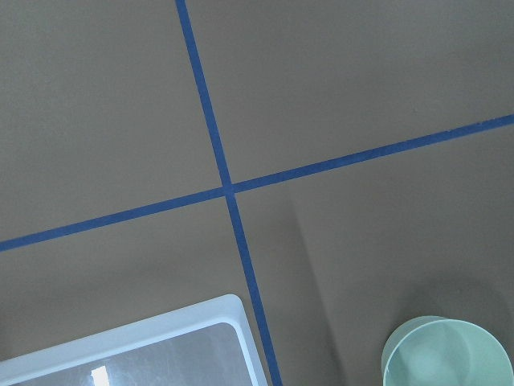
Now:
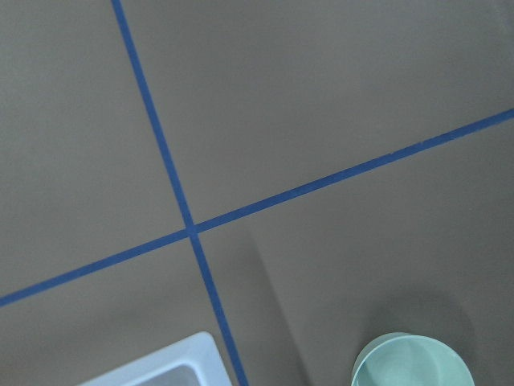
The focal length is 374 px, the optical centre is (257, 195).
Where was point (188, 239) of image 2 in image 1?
[224, 198]
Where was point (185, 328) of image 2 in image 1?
[213, 290]
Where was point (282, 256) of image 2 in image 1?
[321, 225]
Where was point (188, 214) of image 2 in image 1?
[226, 172]
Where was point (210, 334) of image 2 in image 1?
[238, 298]
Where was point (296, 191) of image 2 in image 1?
[344, 159]
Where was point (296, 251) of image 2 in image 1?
[337, 221]
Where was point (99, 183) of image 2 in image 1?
[135, 130]
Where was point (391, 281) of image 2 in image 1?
[433, 263]
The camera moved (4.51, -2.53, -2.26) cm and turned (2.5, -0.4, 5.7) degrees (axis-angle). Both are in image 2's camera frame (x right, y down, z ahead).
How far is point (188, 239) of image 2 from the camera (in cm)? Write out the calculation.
Match in image 1: (224, 198)
Lens distortion: small
Corrected for the turn = (224, 198) rotated by (-2.5, 0.4, -5.7) degrees = (228, 217)
Shift in x = 228 - 188 = 40 px
Pixels from centre = 228 - 257 = -29 px
Depth = (focal length * move right - pixels from centre * move ahead) / shift = (374 * 4.51 - (-29) * (-2.26)) / 40 = (1686.74 - 65.54) / 40 = 1621.2 / 40 = 40.5 cm
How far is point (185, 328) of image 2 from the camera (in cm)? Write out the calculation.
Match in image 1: (213, 290)
Lens distortion: small
Corrected for the turn = (213, 290) rotated by (-2.5, 0.4, -5.7) degrees = (226, 311)
Shift in x = 226 - 185 = 41 px
Pixels from centre = 226 - 257 = -31 px
Depth = (focal length * move right - pixels from centre * move ahead) / shift = (374 * 4.51 - (-31) * (-2.26)) / 41 = (1686.74 - 70.06) / 41 = 1616.68 / 41 = 39.4 cm
